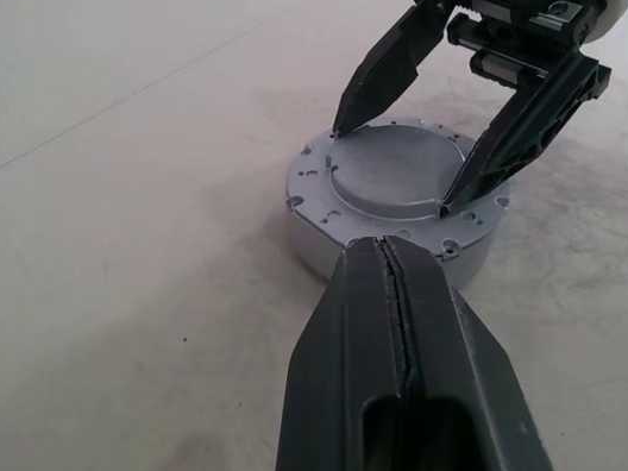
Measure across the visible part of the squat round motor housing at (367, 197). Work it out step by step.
Physical size ≈ 9.1 cm
Edge pixels: (287, 192), (505, 208)
Size in pixels = sqrt((505 - 287)^2 + (208 - 192)^2) = 219 px
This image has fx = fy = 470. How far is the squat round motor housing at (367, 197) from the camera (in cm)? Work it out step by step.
Distance from the camera = focal length * physical size / size in pixels = 470 * 9.1 / 219 = 19.5 cm
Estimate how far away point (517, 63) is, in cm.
19.1
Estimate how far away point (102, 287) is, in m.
0.191
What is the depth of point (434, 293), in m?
0.070
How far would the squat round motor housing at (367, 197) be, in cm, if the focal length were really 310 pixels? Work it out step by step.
Distance from the camera = focal length * physical size / size in pixels = 310 * 9.1 / 219 = 12.9 cm
